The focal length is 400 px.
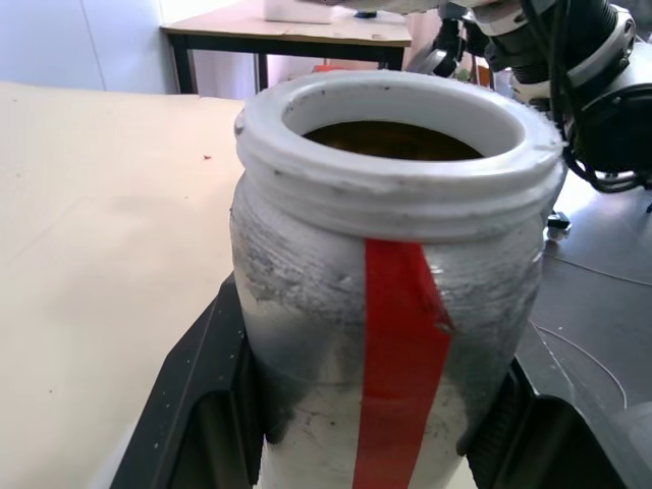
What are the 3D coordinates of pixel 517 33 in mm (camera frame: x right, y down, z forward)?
(119, -133, 248)

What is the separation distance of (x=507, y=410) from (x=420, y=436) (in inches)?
0.57

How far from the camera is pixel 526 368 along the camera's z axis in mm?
61

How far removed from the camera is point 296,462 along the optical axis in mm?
70

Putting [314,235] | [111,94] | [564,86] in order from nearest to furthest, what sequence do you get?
[314,235], [564,86], [111,94]

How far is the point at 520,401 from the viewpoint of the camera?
0.060 m

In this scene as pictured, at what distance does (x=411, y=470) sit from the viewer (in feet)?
0.216

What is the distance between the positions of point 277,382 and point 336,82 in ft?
0.155

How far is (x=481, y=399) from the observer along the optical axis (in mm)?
61

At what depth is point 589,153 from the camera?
271mm

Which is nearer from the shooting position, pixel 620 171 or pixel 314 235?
pixel 314 235

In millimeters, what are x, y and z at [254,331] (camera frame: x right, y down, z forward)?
(-11, 13, 61)

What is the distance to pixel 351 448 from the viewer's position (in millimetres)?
63

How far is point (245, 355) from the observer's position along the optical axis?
6.4 centimetres

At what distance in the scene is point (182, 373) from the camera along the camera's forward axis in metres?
0.060

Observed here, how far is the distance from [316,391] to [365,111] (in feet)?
0.145

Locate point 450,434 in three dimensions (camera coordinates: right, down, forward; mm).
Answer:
(20, 30, 63)

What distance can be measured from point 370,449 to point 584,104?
281 mm

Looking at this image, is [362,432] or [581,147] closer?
[362,432]

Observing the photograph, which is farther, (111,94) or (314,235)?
(111,94)

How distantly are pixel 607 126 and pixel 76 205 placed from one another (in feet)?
1.433

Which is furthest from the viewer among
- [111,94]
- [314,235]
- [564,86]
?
[111,94]

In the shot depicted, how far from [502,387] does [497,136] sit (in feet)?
0.129
